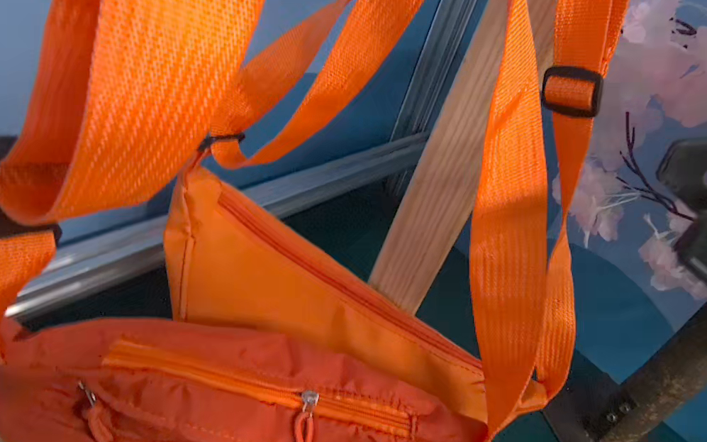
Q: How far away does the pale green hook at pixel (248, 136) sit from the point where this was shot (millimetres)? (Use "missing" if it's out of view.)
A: missing
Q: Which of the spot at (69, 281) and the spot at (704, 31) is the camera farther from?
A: the spot at (69, 281)
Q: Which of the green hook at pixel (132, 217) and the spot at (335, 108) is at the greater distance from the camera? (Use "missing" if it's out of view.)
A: missing
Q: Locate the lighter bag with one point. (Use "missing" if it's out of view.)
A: (301, 285)
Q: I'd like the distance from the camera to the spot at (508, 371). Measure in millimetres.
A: 258mm
